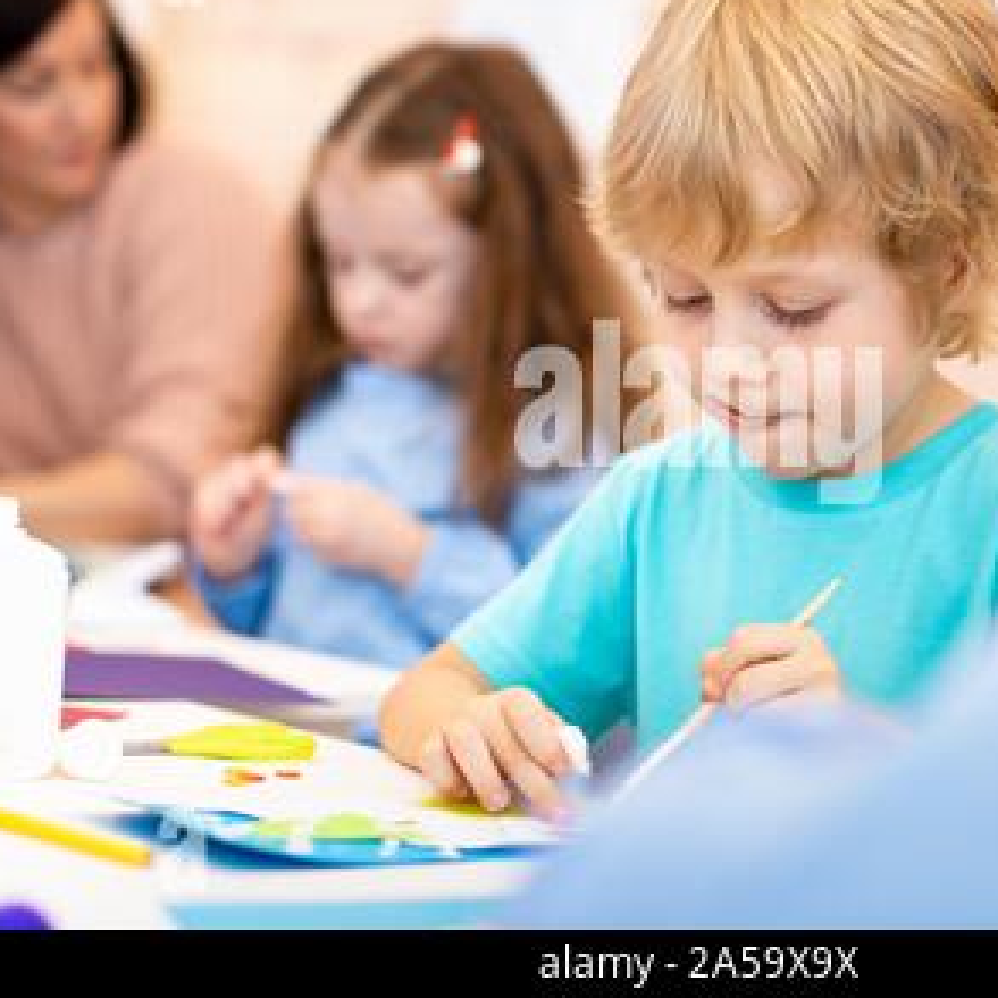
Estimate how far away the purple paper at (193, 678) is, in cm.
139.4
